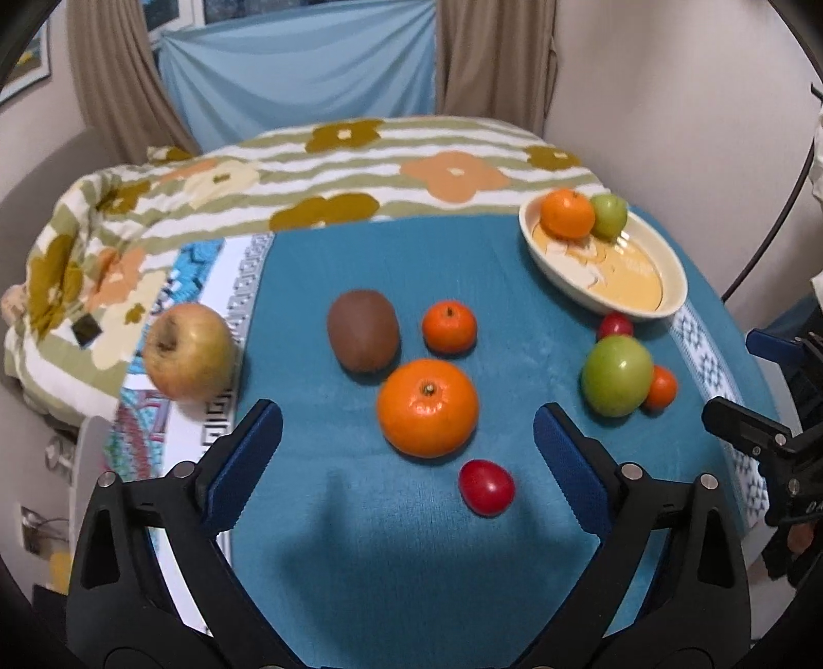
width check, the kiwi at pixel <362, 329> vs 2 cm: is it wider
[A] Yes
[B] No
A
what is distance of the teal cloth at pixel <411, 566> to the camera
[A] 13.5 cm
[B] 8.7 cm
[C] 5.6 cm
A
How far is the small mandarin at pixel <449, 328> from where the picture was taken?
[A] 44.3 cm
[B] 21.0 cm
B
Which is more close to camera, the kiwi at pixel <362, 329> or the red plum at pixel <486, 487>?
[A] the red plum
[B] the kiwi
A
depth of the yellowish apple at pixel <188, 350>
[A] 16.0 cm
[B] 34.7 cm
A
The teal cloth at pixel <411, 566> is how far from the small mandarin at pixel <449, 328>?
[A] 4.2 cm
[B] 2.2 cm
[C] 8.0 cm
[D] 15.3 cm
D
